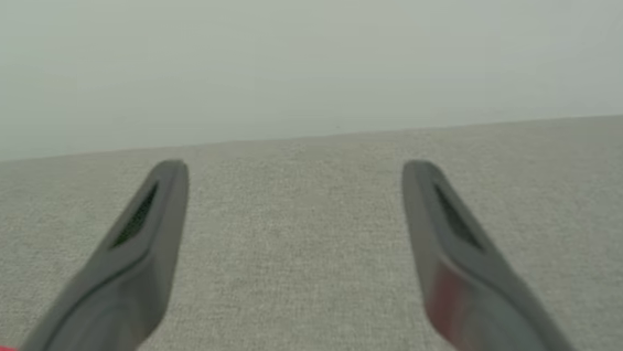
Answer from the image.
Need depth of the point at (436, 133) from the camera.

498 millimetres

Determine the distance from the point at (232, 61) to the point at (351, 88).

153 millimetres

i need the depth for the point at (232, 61)

665 millimetres

I need to know which is nearer the camera, the point at (105, 283) or the point at (107, 197).

The point at (105, 283)

